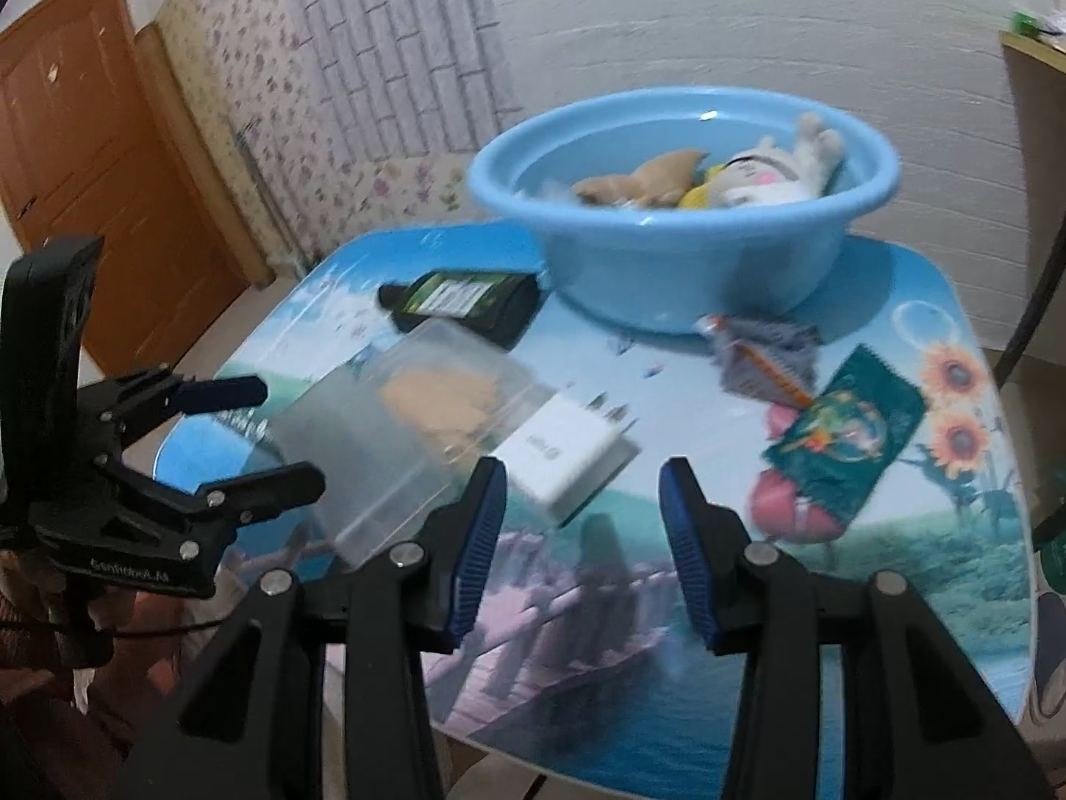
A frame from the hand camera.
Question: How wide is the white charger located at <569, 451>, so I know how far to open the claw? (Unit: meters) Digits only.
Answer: 0.045

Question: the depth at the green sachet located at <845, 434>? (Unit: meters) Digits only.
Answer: 0.172

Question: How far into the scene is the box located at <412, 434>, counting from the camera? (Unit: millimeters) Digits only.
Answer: 195

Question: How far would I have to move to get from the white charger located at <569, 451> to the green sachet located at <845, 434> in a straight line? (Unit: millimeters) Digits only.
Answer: 120

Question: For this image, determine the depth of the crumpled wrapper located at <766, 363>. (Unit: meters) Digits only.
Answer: 0.191

